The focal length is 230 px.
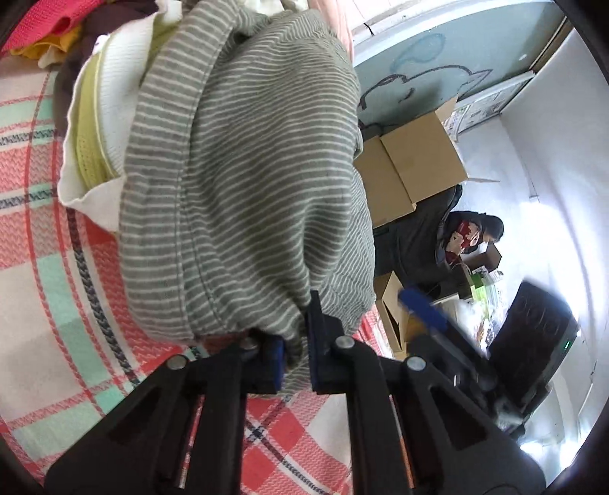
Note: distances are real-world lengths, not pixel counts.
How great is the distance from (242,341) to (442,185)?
103.7cm

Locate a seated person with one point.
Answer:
(472, 232)

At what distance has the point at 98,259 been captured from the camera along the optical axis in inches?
3.86

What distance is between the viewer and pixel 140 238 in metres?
0.077

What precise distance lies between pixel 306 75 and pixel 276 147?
49 mm

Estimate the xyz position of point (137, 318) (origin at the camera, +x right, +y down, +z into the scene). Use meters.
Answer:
(-0.070, 0.033, 0.081)

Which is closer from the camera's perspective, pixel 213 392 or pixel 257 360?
pixel 213 392

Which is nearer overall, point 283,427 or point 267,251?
point 267,251

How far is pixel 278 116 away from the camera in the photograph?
0.095 meters

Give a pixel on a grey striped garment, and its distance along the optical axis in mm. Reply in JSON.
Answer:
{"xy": [247, 183], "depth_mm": 94}

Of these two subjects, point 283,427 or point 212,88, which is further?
point 283,427

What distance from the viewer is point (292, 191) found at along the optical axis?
0.093 meters

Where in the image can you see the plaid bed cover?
(42,274)

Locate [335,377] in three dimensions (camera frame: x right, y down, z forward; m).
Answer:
(0.013, 0.048, 0.073)

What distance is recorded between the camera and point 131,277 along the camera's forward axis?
76 mm

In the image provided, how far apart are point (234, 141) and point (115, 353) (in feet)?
0.415

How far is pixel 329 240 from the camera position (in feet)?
0.368

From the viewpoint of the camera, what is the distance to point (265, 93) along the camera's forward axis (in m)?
0.098

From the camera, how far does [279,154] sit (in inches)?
3.65

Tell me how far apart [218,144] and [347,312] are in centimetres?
14.3
